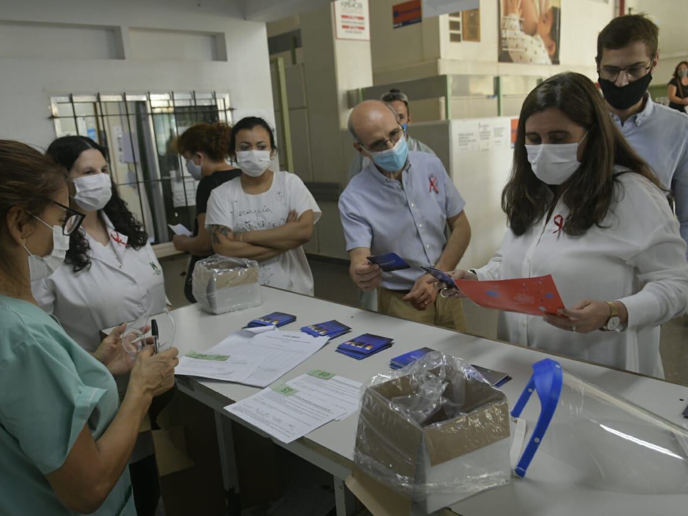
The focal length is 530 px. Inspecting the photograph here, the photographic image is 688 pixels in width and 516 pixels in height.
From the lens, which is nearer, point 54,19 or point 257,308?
point 257,308

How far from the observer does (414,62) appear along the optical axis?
6853 mm

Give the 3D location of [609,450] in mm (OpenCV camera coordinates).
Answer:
(492, 358, 980)

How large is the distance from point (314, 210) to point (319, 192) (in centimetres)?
334

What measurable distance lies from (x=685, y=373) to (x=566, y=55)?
7.30m

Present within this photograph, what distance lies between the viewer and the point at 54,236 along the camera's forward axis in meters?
1.13

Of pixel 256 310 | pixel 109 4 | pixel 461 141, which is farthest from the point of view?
pixel 461 141

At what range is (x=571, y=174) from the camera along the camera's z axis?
1.57 m

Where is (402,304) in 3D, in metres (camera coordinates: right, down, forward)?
(0.24, 0.19, 2.18)

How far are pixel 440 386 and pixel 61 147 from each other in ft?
6.20

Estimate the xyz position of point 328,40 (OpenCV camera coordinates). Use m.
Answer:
(-0.15, -2.19, 5.31)

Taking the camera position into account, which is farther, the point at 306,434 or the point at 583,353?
the point at 583,353

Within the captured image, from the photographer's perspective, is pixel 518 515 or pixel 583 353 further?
pixel 583 353

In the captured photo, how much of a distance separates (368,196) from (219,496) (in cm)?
135

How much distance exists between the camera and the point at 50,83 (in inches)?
117

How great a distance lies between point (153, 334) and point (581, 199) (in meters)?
1.32

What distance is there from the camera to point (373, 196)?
2.28 metres

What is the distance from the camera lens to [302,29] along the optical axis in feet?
18.4

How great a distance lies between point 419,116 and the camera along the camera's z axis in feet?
22.9

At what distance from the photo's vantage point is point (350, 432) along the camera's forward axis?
1209 millimetres

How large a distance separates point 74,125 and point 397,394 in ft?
9.38

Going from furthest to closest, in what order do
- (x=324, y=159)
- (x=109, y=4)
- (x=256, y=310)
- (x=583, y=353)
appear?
(x=324, y=159) → (x=109, y=4) → (x=256, y=310) → (x=583, y=353)

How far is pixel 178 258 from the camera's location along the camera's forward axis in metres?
3.74
